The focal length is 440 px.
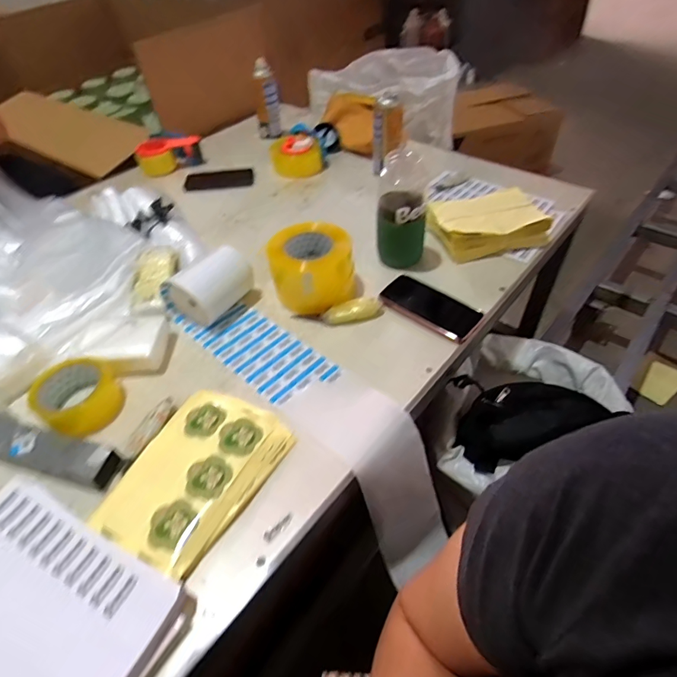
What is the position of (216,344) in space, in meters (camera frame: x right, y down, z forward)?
(-0.193, 0.010, 0.685)

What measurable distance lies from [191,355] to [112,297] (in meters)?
0.18

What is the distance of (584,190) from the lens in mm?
935

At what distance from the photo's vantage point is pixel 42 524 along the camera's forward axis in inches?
18.44

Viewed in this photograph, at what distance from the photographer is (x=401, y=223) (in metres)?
0.72

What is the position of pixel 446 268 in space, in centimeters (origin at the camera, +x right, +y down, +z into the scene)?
(19.4, -12.5, 78.1)

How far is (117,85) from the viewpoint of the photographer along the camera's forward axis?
1.56 m

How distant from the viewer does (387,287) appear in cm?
78.5

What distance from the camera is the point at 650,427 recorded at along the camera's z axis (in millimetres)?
210

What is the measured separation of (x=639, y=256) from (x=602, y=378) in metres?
1.05

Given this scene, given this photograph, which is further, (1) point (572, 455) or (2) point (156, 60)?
(2) point (156, 60)

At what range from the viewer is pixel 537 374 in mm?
830

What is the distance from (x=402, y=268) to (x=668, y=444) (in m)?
0.61

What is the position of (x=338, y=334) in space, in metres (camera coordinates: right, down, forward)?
(0.000, -0.007, 0.691)

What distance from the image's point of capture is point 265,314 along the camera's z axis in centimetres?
72.1

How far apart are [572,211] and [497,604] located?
833 millimetres

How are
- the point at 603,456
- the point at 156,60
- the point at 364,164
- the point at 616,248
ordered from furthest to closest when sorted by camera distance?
the point at 616,248 → the point at 156,60 → the point at 364,164 → the point at 603,456

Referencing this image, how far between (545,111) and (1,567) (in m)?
2.14

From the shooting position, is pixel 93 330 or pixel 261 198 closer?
pixel 93 330

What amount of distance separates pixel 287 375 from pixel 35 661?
15.36 inches

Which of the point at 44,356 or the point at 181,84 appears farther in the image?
the point at 181,84

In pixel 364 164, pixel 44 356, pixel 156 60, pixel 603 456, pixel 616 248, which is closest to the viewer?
pixel 603 456

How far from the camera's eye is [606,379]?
2.508 feet
